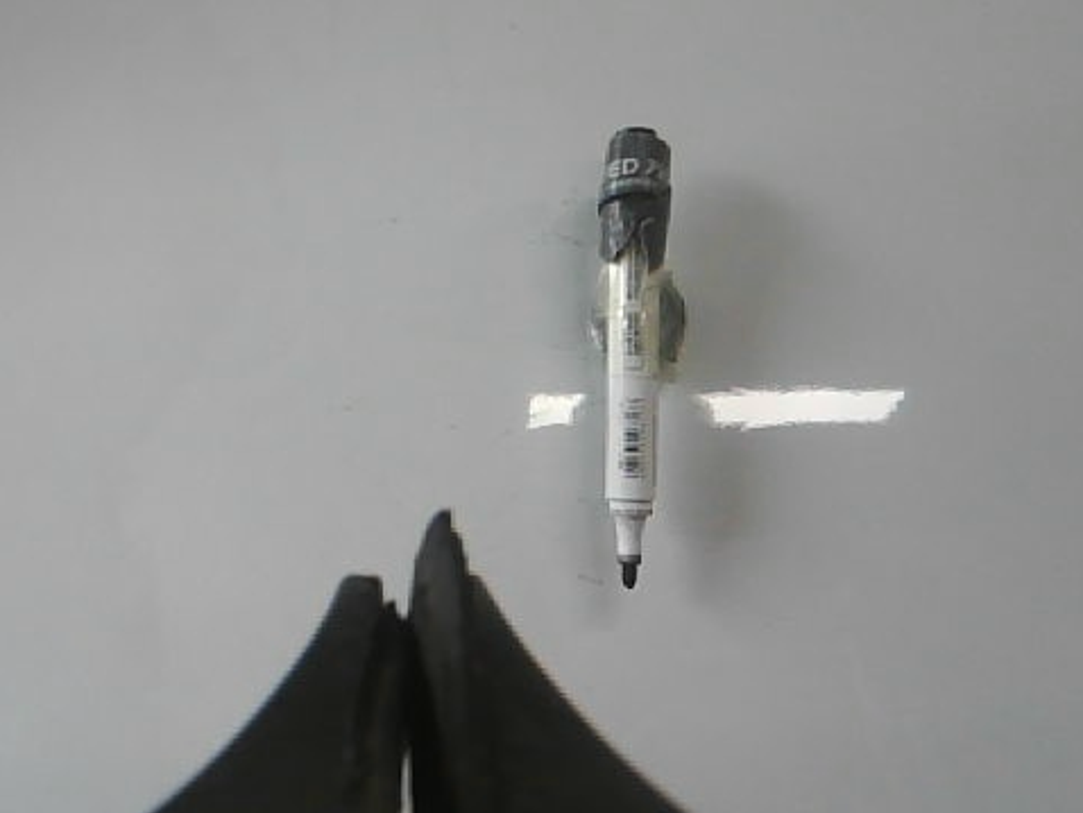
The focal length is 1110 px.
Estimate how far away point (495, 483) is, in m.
0.353
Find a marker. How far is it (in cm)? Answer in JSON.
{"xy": [644, 309], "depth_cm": 31.4}
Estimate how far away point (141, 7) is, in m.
0.375
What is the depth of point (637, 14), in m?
0.368
